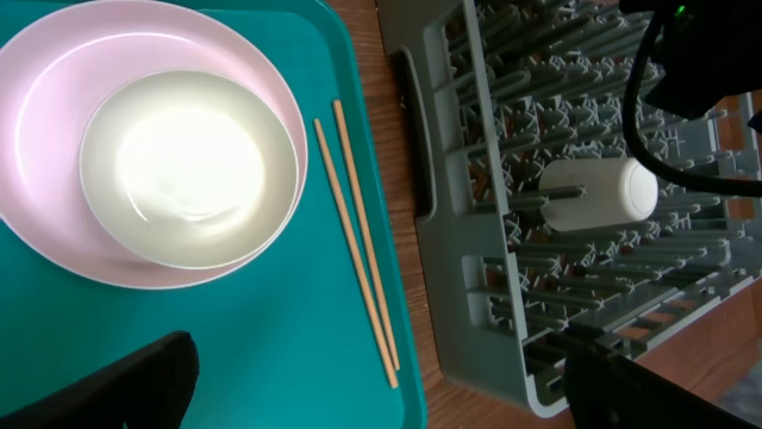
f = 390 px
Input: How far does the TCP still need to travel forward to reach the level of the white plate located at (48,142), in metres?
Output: Roughly 0.153 m.
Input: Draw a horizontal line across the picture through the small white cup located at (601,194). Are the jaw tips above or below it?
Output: Below.
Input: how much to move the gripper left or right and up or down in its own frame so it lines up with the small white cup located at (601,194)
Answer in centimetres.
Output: Right: 19.7 cm, down: 6.3 cm.
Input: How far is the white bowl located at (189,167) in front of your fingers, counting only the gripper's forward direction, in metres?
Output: Roughly 0.182 m.
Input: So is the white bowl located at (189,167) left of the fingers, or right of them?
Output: Left.
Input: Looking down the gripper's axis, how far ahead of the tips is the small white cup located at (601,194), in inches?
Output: Roughly 9.8 in.
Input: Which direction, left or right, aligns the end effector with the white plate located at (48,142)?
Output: Left.
